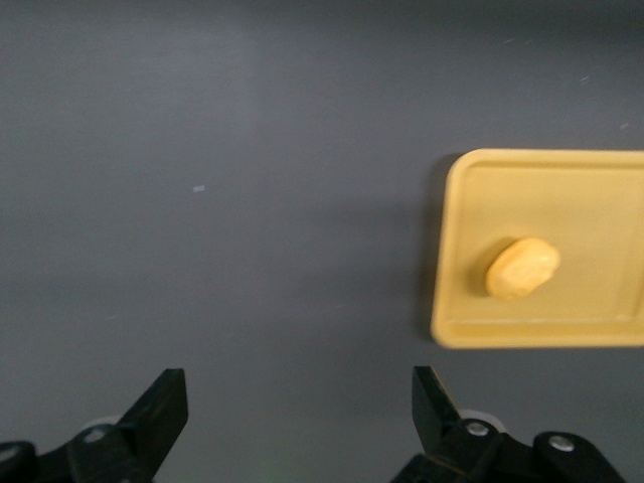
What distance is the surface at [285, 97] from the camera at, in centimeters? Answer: 45.4 centimeters
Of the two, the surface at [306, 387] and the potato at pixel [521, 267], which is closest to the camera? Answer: The potato at pixel [521, 267]
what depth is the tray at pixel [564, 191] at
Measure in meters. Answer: 0.498 meters
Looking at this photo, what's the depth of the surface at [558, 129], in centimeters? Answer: 47.8 centimeters
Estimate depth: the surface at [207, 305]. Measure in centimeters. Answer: 52.6 centimeters
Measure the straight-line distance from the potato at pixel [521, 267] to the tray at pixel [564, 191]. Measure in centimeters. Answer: 11.9 centimeters
